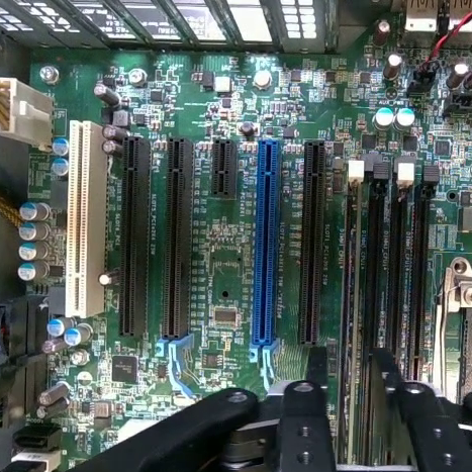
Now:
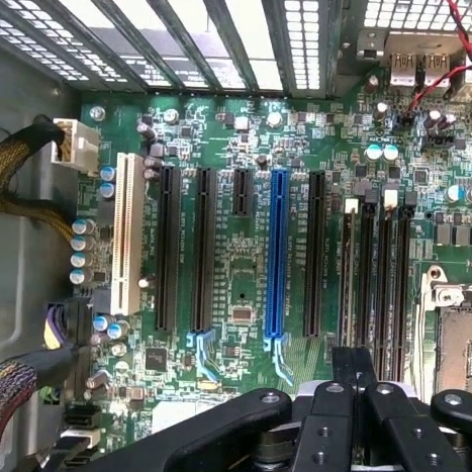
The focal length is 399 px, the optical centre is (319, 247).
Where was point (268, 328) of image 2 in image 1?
[255, 334]
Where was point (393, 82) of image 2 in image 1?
[409, 27]
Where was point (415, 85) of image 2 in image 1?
[437, 33]
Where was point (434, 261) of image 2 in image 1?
[458, 252]
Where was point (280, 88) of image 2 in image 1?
[269, 39]
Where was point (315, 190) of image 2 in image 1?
[312, 165]
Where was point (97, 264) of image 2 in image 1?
[53, 256]
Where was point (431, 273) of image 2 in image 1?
[454, 266]
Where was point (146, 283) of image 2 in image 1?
[108, 279]
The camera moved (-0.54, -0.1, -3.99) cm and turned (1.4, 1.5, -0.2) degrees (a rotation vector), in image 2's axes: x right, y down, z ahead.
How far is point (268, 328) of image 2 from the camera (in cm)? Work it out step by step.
Same point in image 1: (255, 334)
Lens distortion: small
Without the rotation = (255, 334) rotated by (-1.4, -1.5, 0.2) degrees = (244, 344)
Shift in x = 244 - 268 = -24 px
Pixels from centre = 244 - 319 = -75 px
Depth = (focal length * move right - pixels from centre * move ahead) / shift = (399 * (-0.54) - (-75) * (-3.99)) / (-24) = (-215.46 - 299.25) / (-24) = -514.71 / (-24) = 21.4 cm
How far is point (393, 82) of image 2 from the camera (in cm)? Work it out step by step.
Same point in image 1: (409, 27)
Lens distortion: small
Without the rotation = (409, 27) rotated by (-1.4, -1.5, 0.2) degrees = (398, 41)
Shift in y = 41 - 82 = -41 px
Pixels from centre = 41 - 247 = -206 px
Depth = (focal length * move down - pixels from centre * move ahead) / shift = (399 * (-0.1) - (-206) * (-3.99)) / (-41) = (-39.9 - 821.94) / (-41) = -861.84 / (-41) = 21.0 cm
